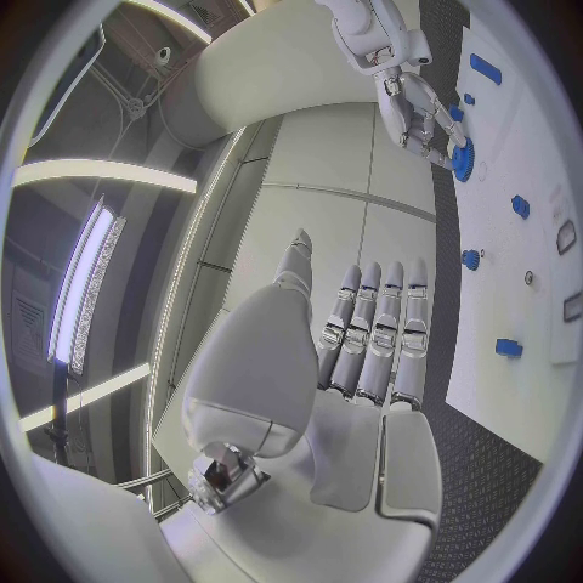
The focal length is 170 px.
Can you tell how far pixel 282,231 is from the camera?
A. 12.6 centimeters
B. 51.1 centimeters
C. 25.4 centimeters
D. 102.8 centimeters
Answer: D.
How far is pixel 236,186 from where the picture was taken?
A. 78.3 centimeters
B. 165.8 centimeters
Answer: B.
How far does the camera sit from pixel 377,231?
A. 83.1 centimeters
B. 360.4 centimeters
C. 39.9 centimeters
D. 173.0 centimeters
Answer: A.
Estimate the distance between the camera and pixel 253,150.
A. 168.3 centimeters
B. 84.5 centimeters
C. 119.3 centimeters
Answer: A.
What distance is there between pixel 236,186 and pixel 377,231?
A. 85.3 centimeters
B. 281.9 centimeters
C. 155.1 centimeters
D. 46.9 centimeters
Answer: C.
Estimate the distance between the camera and pixel 306,165.
A. 218.4 centimeters
B. 49.3 centimeters
C. 459.6 centimeters
D. 103.8 centimeters
Answer: D.
